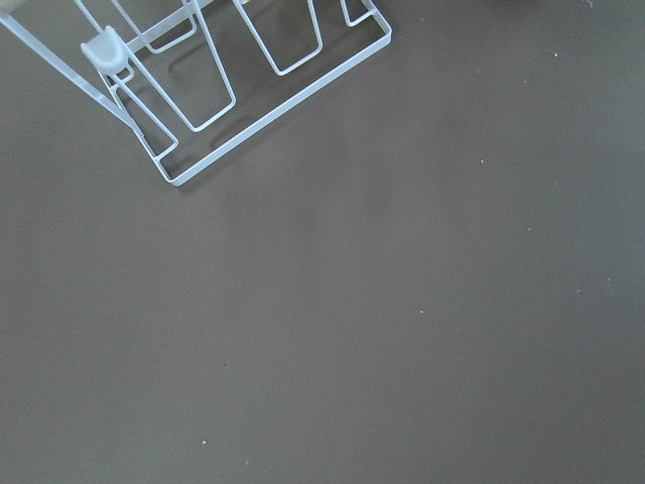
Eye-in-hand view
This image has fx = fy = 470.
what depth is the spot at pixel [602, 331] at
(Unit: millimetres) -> 363
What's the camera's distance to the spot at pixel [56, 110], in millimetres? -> 429
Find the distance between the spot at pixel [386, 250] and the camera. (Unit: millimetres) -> 386
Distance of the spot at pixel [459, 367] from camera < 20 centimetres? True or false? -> False.
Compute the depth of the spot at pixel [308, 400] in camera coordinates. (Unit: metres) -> 0.377
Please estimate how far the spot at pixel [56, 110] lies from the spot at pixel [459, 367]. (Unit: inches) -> 16.5
